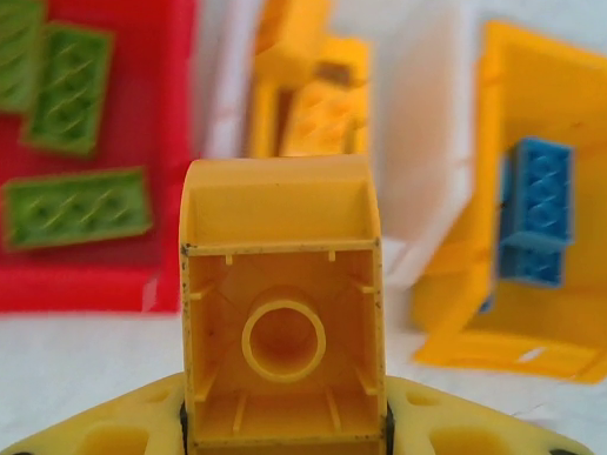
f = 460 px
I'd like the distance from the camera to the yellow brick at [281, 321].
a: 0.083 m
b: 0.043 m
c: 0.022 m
a

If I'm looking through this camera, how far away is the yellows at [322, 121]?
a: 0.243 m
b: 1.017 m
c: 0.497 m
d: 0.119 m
a

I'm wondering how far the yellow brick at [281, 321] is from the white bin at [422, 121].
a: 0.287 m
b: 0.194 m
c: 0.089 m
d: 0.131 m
b

